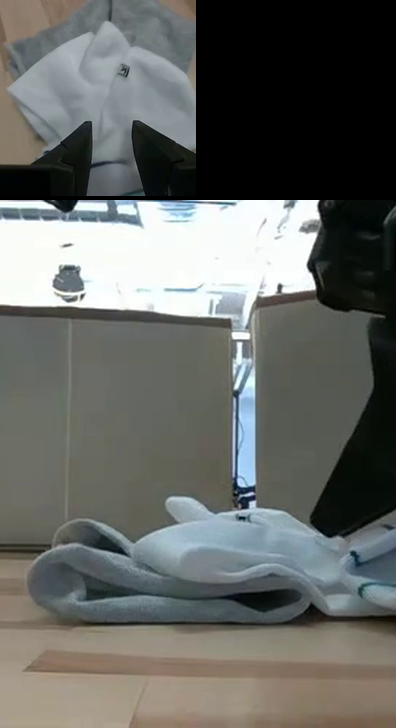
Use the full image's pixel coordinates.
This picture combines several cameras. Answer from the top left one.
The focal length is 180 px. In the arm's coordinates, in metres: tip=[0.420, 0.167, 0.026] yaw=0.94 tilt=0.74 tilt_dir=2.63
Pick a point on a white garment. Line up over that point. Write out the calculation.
White garment: pixel (135, 92)
Spot straight below the gripper: (111, 131)
Gap right in the image ≈ 0.018 m
Gap up in the image ≈ 0.027 m
Image right, in the arm's axes = (cos(yaw), sin(yaw)) = (cos(0.94), sin(0.94)) = (0.590, 0.808)
Image up, in the arm's axes = (-sin(yaw), cos(yaw)) = (-0.808, 0.590)
Move = gap right × image right + gap up × image up = 0.018 × (0.590, 0.808) + 0.027 × (-0.808, 0.590) = (-0.011, 0.030) m
Target = tip + move = (0.420, 0.167) + (-0.011, 0.030) = (0.409, 0.197) m
Distance to move = √((-0.011)² + 0.030²) = 0.032 m
Lined up before moving (within 0.02 m)? 0.032 ≥ 0.02, so no
